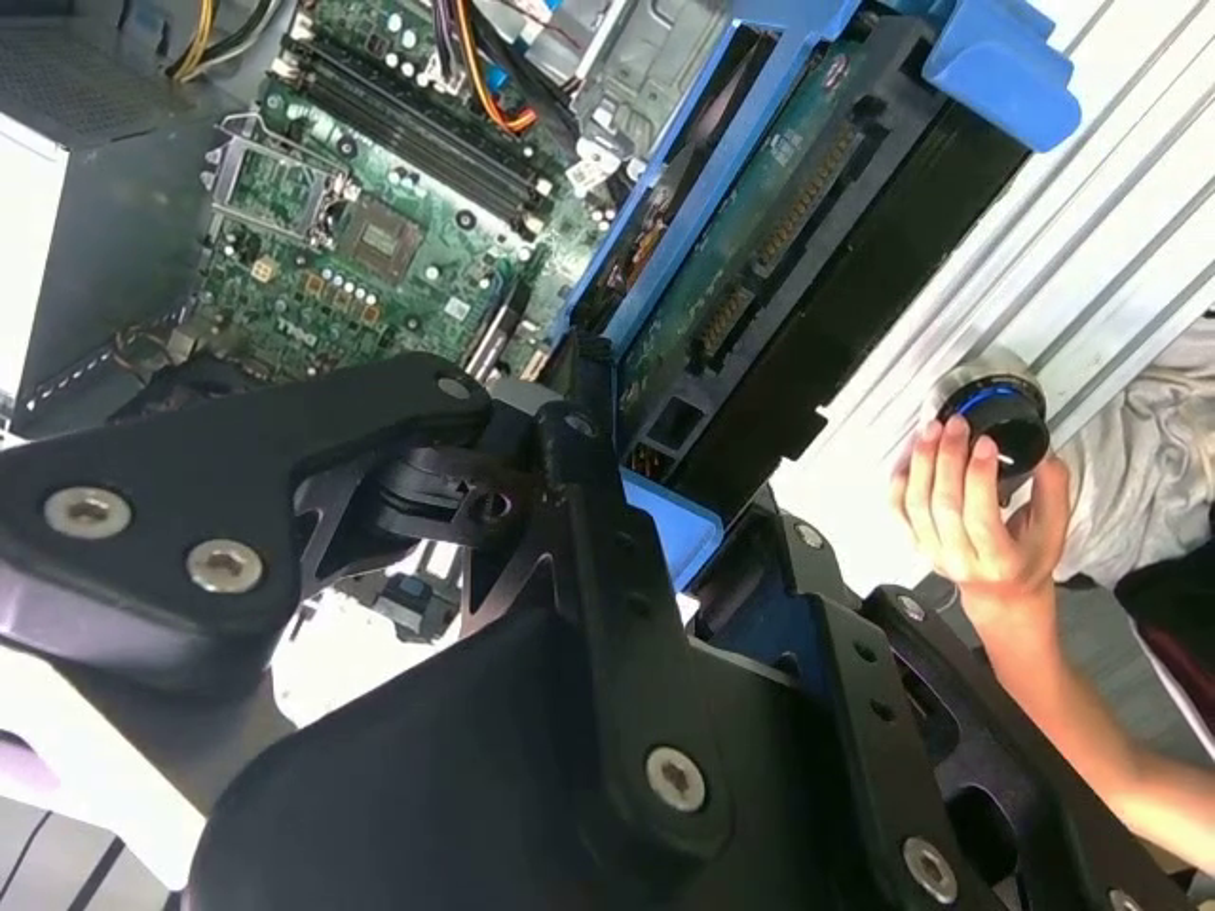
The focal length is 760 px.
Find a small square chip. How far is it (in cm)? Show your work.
Location: (382, 241)
Endpoints: (347, 220), (410, 259)
Size in the image = √((410 − 347)² + (259 − 220)²) = 74 px
Actual size ≈ 4.2 cm
Distance from the camera = focal length × actual size ÷ size in the image = 760 × 4.2 ÷ 74 = 43.1 cm
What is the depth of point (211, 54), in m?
0.387
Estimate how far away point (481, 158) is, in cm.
40.8
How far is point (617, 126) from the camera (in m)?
0.395
